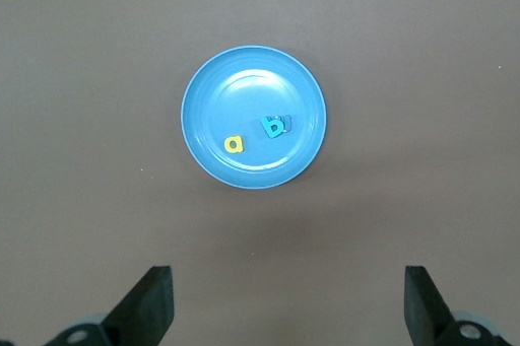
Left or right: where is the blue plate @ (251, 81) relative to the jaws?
left
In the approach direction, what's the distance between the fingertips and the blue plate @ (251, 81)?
39.3 cm
